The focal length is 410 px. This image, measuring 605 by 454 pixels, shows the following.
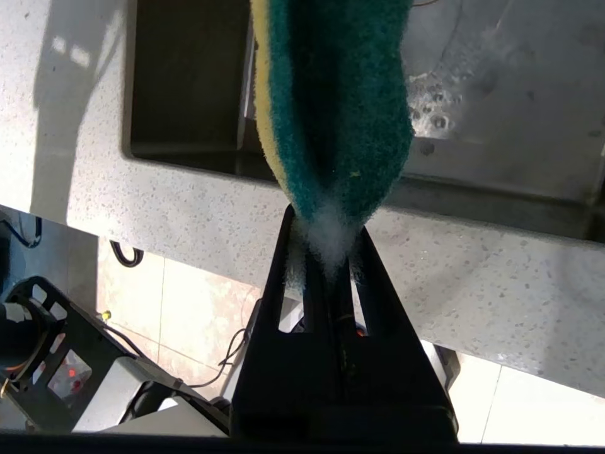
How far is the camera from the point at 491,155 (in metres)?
0.457

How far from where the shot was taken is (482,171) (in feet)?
1.518

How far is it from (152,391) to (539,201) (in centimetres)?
49.0

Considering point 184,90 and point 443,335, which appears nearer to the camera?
point 443,335

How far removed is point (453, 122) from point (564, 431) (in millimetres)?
995

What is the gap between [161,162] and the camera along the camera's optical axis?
0.434 meters

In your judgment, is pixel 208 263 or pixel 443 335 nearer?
pixel 443 335

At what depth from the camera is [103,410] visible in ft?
1.610

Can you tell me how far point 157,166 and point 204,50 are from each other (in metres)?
0.175

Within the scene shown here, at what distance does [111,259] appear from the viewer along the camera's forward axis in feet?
5.664

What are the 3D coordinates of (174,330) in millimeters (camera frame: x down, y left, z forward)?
(413, 514, 1609)

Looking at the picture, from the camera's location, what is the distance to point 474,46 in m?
0.451

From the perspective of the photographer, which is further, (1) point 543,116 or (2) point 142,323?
(2) point 142,323

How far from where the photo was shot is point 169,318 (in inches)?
63.67

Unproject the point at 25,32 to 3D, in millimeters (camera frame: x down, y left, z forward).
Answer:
(-250, 356, 504)

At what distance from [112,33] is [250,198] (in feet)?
0.829

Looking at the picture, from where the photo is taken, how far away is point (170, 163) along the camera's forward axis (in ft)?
1.411
